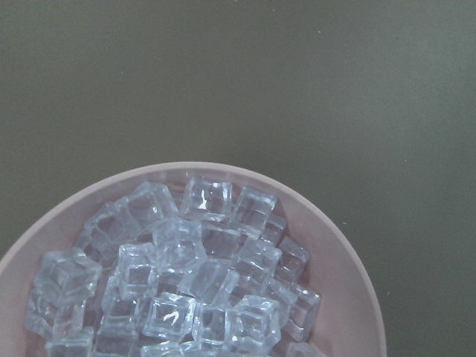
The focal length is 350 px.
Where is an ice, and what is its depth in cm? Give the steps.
Position in the image: (255, 204)
Endpoints: (243, 231), (261, 191)
Apparent size = √((261 − 243)² + (231 − 191)²) = 44 px
True size ≈ 2.6 cm
Depth = focal length × true size / apparent size = 350 × 2.6 / 44 = 20.7 cm
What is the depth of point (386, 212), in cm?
29.2
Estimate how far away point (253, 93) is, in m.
0.278
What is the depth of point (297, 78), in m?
0.286
